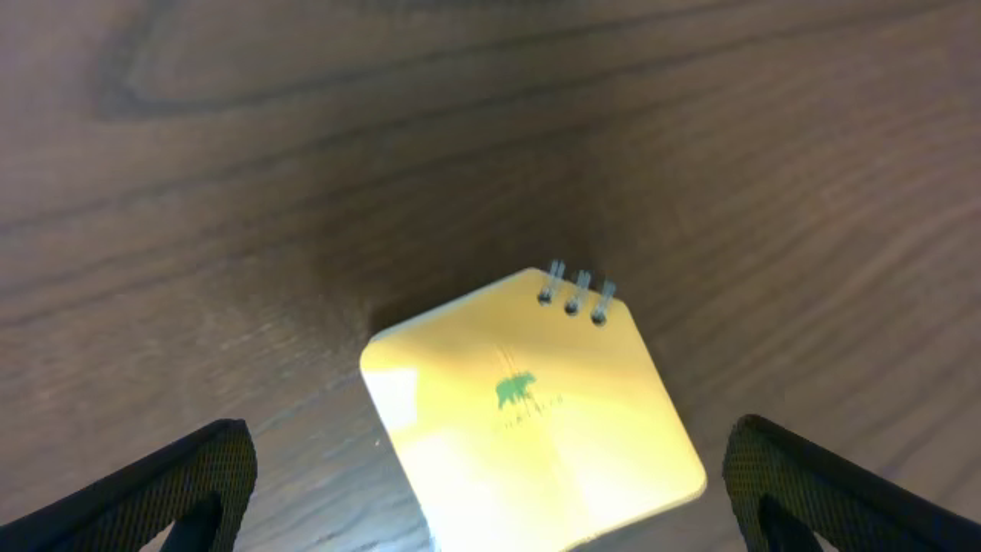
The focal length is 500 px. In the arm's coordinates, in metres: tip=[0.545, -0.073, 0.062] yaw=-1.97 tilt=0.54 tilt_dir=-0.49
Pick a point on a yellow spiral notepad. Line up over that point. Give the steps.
Yellow spiral notepad: pixel (537, 430)
Going straight down, the gripper lands at: (477, 413)
Offset right in the image: about 0.017 m
Offset up in the image: about -0.005 m
Image right, in the arm's axes = (cos(yaw), sin(yaw)) = (cos(-1.97), sin(-1.97)) = (-0.389, -0.921)
Image up, in the arm's axes = (-sin(yaw), cos(yaw)) = (0.921, -0.389)
Move = offset right * image right + offset up * image up = 0.017 * (-0.389, -0.921) + (-0.005) * (0.921, -0.389) = (-0.011, -0.014) m
New position = tip + move = (0.545, -0.073) + (-0.011, -0.014) = (0.534, -0.087) m
Distance to move = sqrt((-0.011)^2 + (-0.014)^2) = 0.018 m
Lined up before the move (within 0.02 m)? 0.018 < 0.02, so yes
